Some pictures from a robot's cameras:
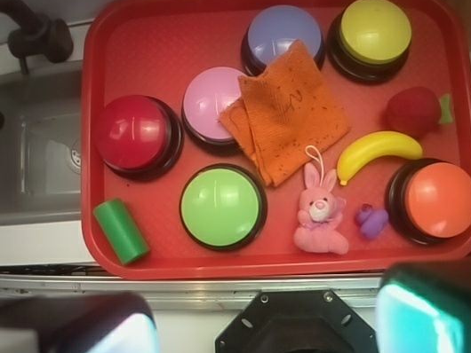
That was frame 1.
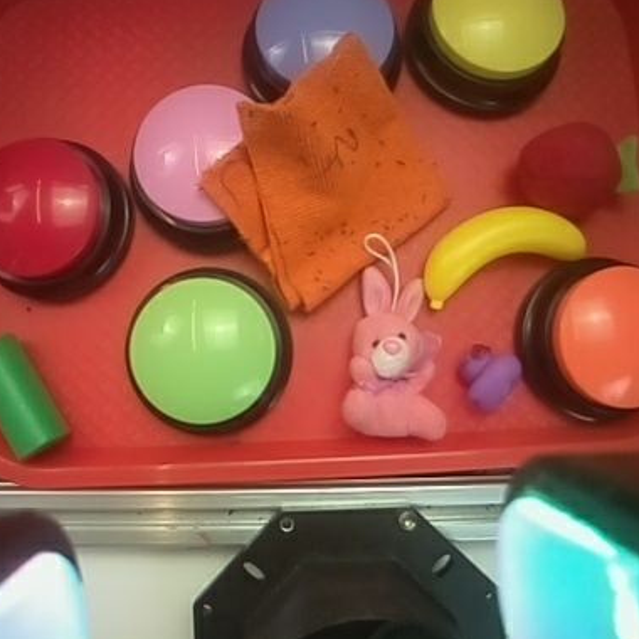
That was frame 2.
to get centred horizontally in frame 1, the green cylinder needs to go right.
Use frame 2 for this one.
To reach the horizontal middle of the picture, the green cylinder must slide right.
